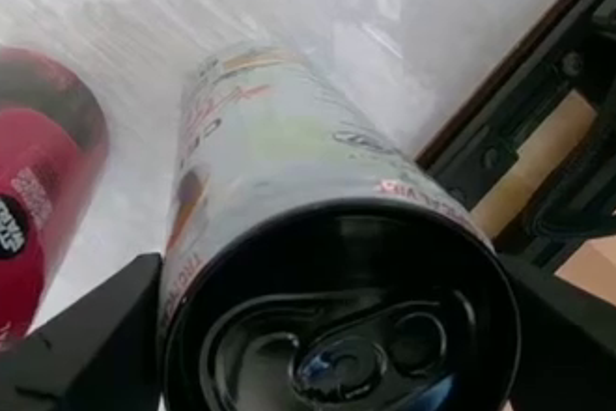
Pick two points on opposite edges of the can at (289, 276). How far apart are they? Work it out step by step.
Actual size ≈ 5.3 cm
Edge pixels: (166, 262), (515, 303)
Size in pixels = sqrt((515 - 166)^2 + (303 - 262)^2) = 351 px
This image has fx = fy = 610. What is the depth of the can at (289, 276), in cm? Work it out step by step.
Distance = focal length * actual size / size in pixels = 610 * 5.3 / 351 = 9.2 cm
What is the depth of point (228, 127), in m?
0.13
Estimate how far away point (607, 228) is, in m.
0.24
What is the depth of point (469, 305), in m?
0.09
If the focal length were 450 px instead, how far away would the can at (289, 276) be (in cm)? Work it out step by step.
Distance = focal length * actual size / size in pixels = 450 * 5.3 / 351 = 6.8 cm
